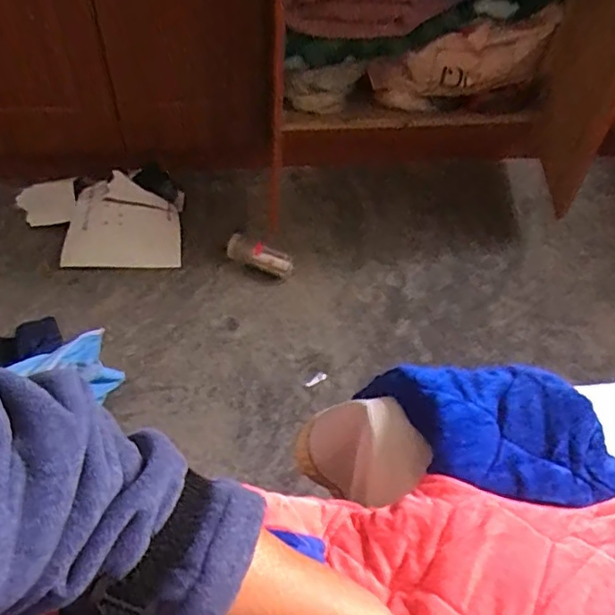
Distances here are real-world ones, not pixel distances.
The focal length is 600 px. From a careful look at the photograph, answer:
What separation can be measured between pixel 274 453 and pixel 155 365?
0.287 meters

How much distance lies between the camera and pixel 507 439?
50.8 cm

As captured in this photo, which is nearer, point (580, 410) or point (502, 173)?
point (580, 410)

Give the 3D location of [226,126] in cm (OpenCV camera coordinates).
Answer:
(-19.4, -43.1, 142.5)

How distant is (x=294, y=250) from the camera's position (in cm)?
131.7

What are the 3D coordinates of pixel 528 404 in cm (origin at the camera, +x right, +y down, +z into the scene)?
(19.0, 8.4, 52.3)

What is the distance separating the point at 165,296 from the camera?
1256mm

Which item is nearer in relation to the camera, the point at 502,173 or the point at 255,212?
the point at 255,212

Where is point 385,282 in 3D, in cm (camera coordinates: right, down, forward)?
(16.8, -5.5, 130.5)

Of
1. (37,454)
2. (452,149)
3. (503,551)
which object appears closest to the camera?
(37,454)

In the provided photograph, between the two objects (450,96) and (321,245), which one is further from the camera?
(450,96)

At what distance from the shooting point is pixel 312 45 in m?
1.343

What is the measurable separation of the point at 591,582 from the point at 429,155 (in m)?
1.311

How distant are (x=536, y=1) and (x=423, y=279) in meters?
0.667

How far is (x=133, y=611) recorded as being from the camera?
299 mm

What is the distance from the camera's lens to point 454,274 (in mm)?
1319

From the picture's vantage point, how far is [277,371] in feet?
3.717

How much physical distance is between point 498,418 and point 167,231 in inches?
38.60

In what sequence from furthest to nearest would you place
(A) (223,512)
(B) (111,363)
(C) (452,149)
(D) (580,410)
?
(C) (452,149)
(B) (111,363)
(D) (580,410)
(A) (223,512)

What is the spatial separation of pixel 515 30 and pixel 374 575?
52.26 inches

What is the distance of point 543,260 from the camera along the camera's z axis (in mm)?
1362

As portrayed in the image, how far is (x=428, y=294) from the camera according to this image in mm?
1289

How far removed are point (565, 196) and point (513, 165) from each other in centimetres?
25.3
